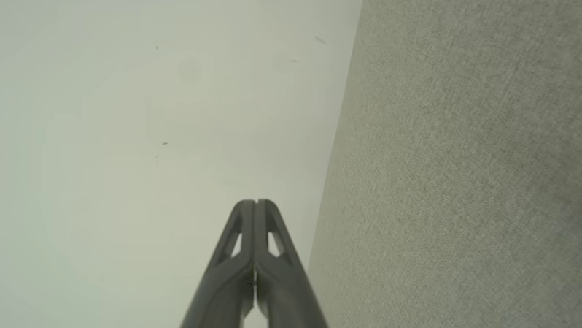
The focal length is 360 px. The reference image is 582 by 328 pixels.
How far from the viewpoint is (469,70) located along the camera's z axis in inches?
7.00

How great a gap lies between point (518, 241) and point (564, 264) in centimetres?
2.0

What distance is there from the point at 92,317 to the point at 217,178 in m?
0.505

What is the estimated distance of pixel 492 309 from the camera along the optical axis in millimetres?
160

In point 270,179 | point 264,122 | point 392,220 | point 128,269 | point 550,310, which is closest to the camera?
point 550,310

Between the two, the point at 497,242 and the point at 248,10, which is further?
the point at 248,10

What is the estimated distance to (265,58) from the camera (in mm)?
527

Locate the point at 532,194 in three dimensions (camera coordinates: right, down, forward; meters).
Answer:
(0.093, 0.012, 0.142)

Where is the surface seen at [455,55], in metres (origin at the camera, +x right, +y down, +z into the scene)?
(0.084, -0.056, 0.188)

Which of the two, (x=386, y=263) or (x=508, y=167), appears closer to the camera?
(x=508, y=167)

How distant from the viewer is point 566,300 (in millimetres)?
129

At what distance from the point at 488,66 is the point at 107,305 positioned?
0.883 metres

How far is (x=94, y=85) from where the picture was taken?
20.39 inches

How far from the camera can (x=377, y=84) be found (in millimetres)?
287

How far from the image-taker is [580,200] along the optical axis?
12.5 cm

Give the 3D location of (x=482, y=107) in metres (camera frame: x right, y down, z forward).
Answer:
(0.087, -0.026, 0.168)

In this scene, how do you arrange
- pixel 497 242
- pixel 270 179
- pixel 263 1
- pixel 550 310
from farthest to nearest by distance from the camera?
pixel 270 179, pixel 263 1, pixel 497 242, pixel 550 310

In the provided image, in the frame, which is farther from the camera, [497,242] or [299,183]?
[299,183]

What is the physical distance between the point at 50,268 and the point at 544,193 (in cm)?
84.4

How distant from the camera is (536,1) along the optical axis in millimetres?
141

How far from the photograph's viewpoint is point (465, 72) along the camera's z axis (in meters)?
0.180

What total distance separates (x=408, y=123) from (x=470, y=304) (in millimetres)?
111
